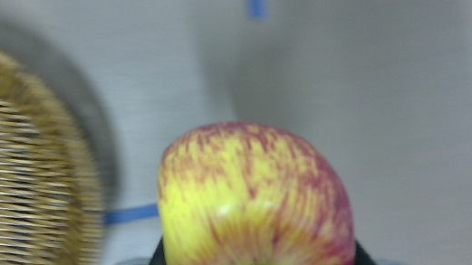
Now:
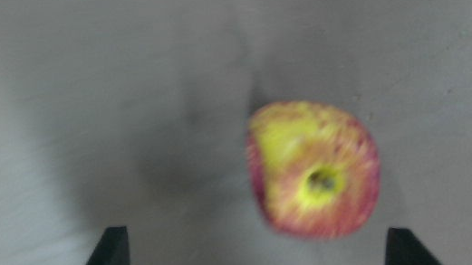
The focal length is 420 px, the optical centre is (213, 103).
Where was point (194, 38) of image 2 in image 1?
out of view
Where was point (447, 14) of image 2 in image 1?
out of view
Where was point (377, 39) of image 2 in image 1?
out of view
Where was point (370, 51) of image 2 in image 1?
out of view
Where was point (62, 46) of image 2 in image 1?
out of view
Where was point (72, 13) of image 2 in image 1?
out of view
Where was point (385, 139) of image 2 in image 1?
out of view
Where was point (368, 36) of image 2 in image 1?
out of view
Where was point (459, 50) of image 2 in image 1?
out of view
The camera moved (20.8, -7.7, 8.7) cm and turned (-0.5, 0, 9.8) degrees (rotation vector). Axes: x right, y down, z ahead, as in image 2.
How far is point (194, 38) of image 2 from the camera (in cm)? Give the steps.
Match in image 1: out of view, so can't triangulate
Estimated depth ~ 20.0 cm
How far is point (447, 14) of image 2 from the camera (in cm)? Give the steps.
Match in image 1: out of view, so can't triangulate
Estimated depth ~ 20.3 cm
